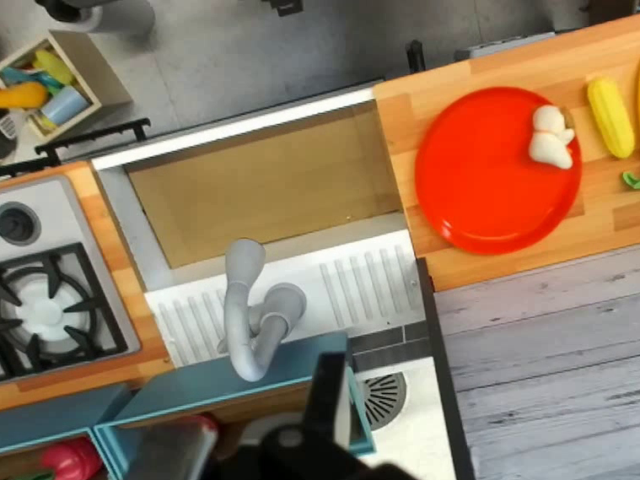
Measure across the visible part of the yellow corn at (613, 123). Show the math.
Real span ≈ 8.7 cm
Edge pixels: (597, 77), (625, 158)
Span in the image = sqrt((625 - 597)^2 + (158 - 77)^2) = 86 px
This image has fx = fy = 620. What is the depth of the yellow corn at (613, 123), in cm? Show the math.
Depth = focal length * real span / span in the image = 620 * 8.7 / 86 = 62.7 cm
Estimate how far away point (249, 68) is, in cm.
112.7
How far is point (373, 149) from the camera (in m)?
0.767
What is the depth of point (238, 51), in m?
1.119
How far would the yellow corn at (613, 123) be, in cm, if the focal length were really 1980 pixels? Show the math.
Depth = focal length * real span / span in the image = 1980 * 8.7 / 86 = 200.3 cm
